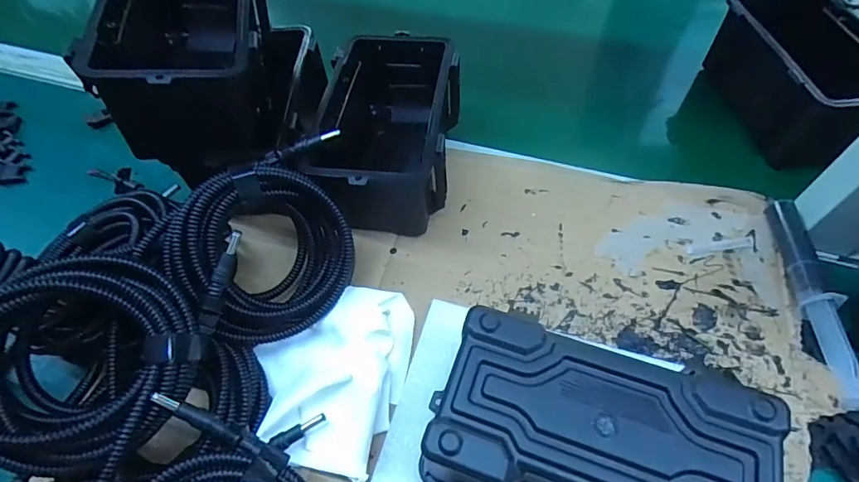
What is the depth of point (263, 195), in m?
0.309
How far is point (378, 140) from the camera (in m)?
0.371
